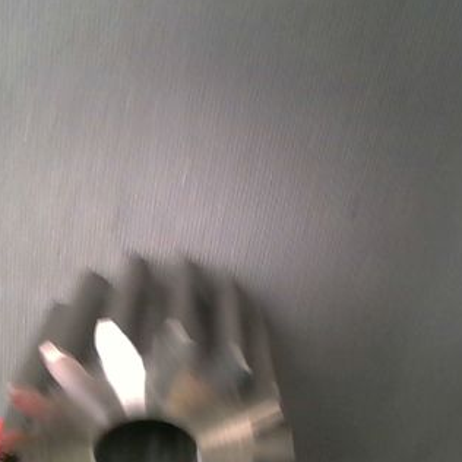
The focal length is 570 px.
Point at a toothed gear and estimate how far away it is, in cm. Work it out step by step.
Location: (148, 429)
Edges: (1, 439), (273, 374)
Size in the image = √((273 − 1)² + (439 − 374)²) = 280 px
True size ≈ 4.0 cm
Depth = focal length × true size ÷ size in the image = 570 × 4.0 ÷ 280 = 8.1 cm
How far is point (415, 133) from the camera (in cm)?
8.7
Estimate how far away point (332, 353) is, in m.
0.104
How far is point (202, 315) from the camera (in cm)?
8.8
